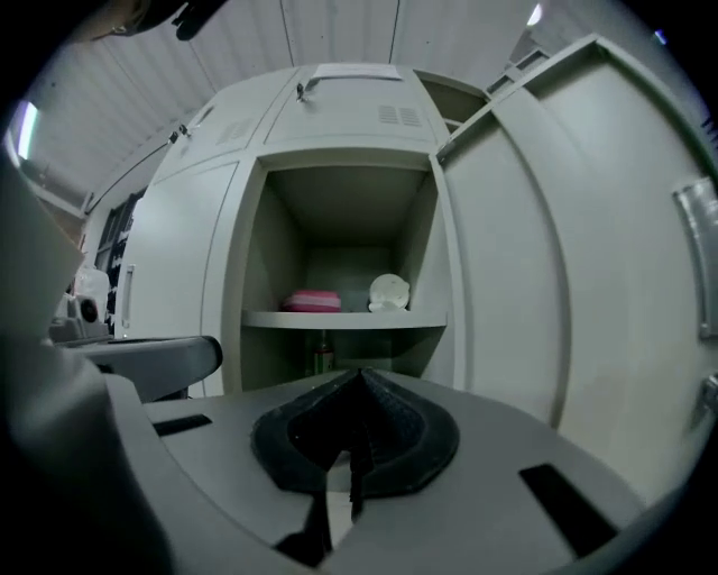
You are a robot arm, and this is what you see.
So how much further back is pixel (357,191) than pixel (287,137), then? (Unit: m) around 0.112 m
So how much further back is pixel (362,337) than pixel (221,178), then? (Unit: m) around 0.367 m
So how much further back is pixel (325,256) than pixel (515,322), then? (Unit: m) around 0.463 m
